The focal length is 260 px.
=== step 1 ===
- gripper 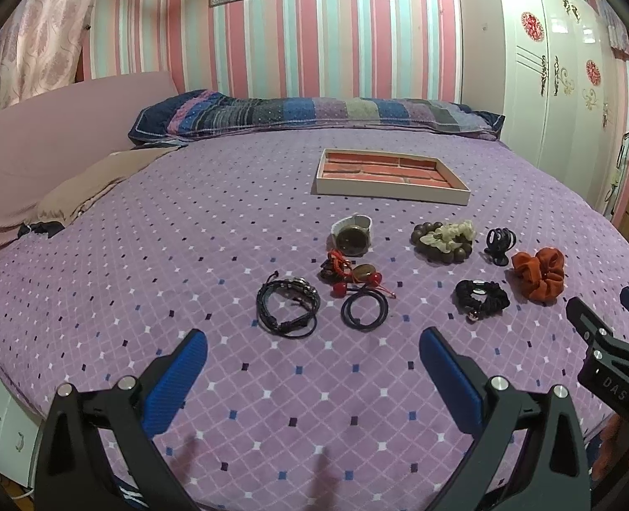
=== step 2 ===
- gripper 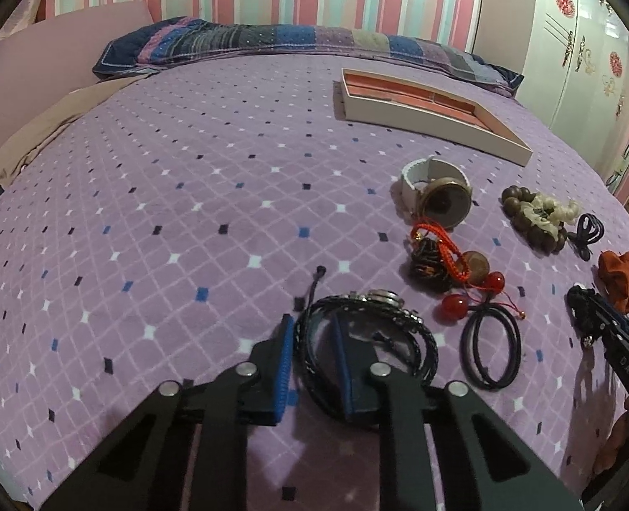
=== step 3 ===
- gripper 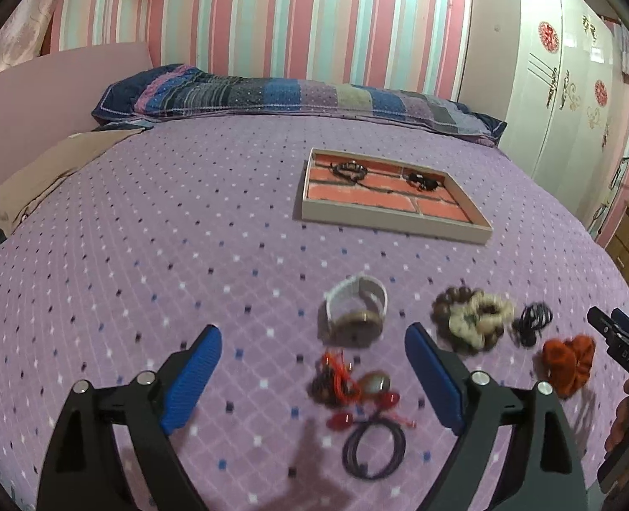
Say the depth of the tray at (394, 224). 37.0 centimetres.
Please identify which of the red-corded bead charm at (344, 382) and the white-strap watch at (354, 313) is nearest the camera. The red-corded bead charm.
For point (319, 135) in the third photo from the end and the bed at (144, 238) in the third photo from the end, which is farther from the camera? Point (319, 135) in the third photo from the end.
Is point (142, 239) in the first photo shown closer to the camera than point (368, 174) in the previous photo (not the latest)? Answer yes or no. No.
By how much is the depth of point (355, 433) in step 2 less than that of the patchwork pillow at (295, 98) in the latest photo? 87.2 centimetres.
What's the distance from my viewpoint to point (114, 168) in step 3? 50.4 centimetres.
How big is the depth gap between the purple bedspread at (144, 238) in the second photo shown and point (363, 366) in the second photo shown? 7.0 centimetres.
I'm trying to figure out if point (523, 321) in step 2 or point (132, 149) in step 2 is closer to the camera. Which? Point (523, 321) in step 2.
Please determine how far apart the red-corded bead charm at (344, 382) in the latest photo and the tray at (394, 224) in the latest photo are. 25.8 centimetres.
